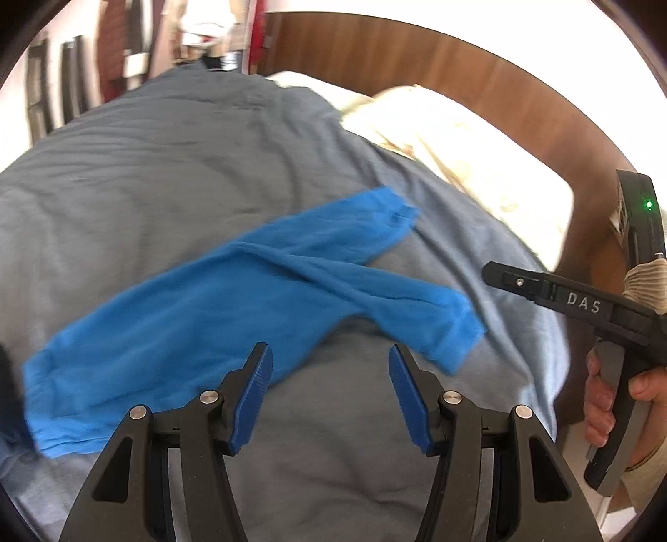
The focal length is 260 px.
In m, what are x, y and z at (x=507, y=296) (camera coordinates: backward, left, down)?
(-0.332, -0.272, 0.022)

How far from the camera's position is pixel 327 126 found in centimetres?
54.0

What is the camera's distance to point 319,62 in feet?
2.806

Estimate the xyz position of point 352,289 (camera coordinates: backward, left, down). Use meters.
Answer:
(-0.314, -0.024, 0.009)

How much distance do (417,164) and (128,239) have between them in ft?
1.866

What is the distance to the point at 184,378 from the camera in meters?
0.210

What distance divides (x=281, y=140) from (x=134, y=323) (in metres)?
0.469

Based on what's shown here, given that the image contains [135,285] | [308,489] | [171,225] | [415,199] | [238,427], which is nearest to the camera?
[238,427]

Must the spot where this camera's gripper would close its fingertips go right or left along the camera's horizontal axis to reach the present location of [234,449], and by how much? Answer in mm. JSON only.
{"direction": "left", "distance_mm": 28}

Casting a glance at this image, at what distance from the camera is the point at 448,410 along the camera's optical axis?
68 millimetres

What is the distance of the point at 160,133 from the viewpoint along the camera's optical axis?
18.66 inches

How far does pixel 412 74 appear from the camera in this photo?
2.093 ft

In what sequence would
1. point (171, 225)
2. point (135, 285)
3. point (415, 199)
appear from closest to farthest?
point (135, 285) → point (171, 225) → point (415, 199)

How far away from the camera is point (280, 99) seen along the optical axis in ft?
1.871

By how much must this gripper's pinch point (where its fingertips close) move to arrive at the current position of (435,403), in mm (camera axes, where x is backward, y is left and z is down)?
(58, -34, 5)

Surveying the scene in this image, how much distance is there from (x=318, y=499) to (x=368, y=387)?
0.427 feet

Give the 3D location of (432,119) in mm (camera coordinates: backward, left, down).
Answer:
(-482, -234, -385)

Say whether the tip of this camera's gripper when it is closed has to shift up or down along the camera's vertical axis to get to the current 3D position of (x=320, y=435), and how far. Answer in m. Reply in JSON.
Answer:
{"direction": "down", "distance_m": 0.111}

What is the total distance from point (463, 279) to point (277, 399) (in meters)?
0.309

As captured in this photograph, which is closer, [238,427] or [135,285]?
[238,427]

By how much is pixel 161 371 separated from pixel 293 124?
1.924 ft

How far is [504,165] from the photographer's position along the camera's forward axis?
16.97 inches

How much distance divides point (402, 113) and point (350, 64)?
56.5cm

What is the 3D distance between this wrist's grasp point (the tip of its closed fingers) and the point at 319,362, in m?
0.140

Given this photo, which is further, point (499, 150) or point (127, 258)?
point (499, 150)

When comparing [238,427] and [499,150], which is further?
[499,150]

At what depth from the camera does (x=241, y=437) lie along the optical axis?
0.065 m
